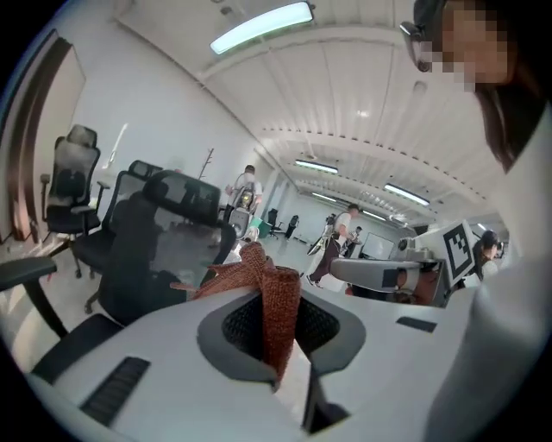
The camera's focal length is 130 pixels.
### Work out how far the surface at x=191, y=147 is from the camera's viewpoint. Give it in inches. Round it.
81

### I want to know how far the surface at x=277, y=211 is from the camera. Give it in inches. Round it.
205

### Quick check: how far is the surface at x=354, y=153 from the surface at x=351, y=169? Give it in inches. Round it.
31

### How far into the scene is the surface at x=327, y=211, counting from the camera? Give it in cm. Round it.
477

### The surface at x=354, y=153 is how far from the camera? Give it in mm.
2496

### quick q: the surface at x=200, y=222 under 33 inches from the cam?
Yes.

